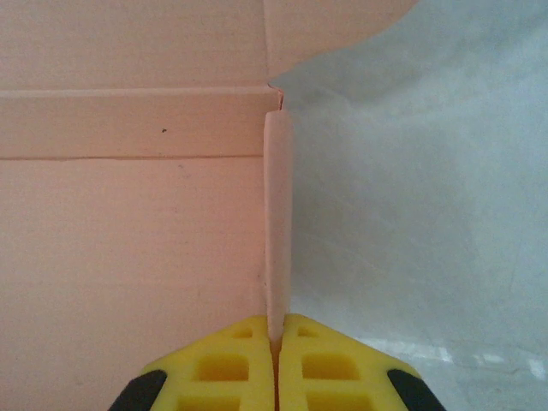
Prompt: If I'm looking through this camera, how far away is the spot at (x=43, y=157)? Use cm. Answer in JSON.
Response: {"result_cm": 13.1}

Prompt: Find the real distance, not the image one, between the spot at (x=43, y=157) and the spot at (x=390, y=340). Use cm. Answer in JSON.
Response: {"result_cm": 15.9}

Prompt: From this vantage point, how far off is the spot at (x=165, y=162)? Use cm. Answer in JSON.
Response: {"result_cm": 12.7}

